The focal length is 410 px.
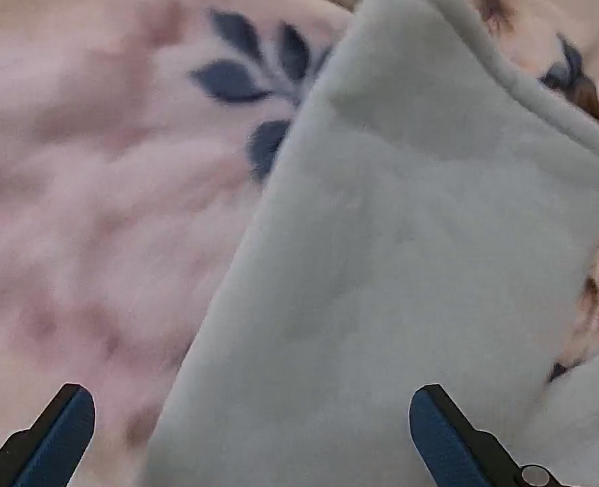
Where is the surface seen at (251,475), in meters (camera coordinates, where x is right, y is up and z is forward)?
(-0.015, -0.081, 0.127)

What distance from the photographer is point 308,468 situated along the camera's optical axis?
131mm

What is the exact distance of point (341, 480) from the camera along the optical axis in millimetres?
133

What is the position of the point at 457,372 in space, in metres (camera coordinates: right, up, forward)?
(0.064, -0.049, 0.149)

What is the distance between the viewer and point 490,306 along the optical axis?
0.159m

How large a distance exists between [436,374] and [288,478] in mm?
67

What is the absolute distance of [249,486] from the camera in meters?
0.126

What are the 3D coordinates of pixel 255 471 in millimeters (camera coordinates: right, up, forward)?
(-14, -79, 128)

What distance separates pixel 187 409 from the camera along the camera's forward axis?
0.416ft

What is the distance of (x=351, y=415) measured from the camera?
13.8cm

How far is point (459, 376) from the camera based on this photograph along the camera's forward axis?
5.87 inches

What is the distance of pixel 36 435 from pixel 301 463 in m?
0.091

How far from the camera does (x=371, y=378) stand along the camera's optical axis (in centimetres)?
14.2

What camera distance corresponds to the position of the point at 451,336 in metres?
0.152
